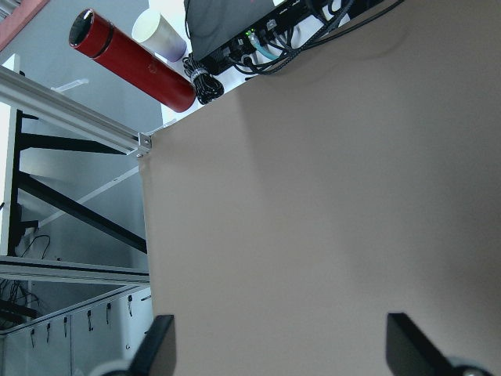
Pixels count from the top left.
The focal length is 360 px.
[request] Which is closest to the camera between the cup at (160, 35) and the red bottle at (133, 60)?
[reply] red bottle
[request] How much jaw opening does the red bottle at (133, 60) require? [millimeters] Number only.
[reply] 60
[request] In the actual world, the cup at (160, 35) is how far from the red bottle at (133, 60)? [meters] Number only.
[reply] 0.13
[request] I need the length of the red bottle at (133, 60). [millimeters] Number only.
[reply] 228
